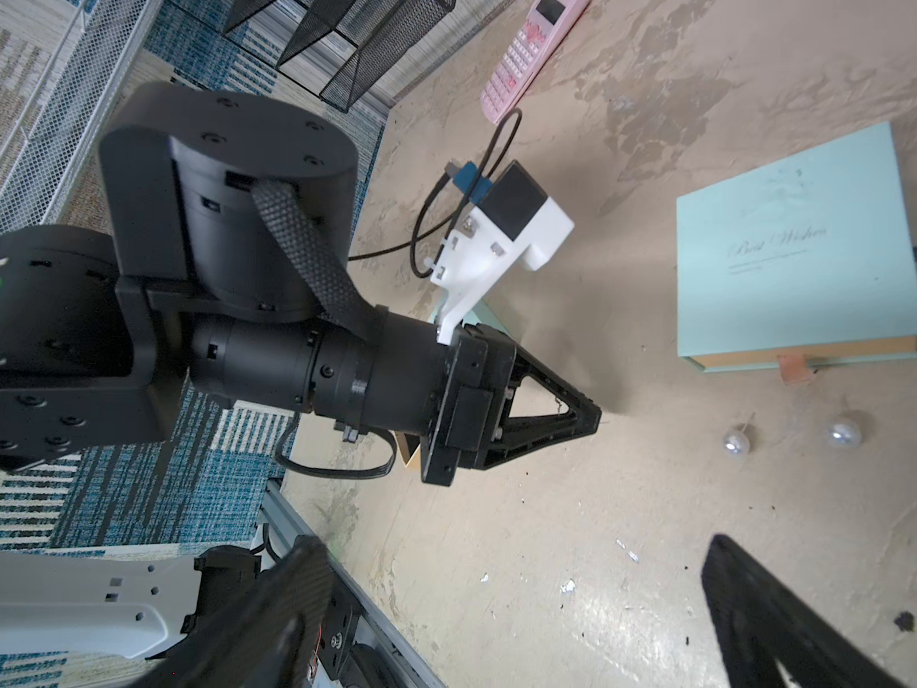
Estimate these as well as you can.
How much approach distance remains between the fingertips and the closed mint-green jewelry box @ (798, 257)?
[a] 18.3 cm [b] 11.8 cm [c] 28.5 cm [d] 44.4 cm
b

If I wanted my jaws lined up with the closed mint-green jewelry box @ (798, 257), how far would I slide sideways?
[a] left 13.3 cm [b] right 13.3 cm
b

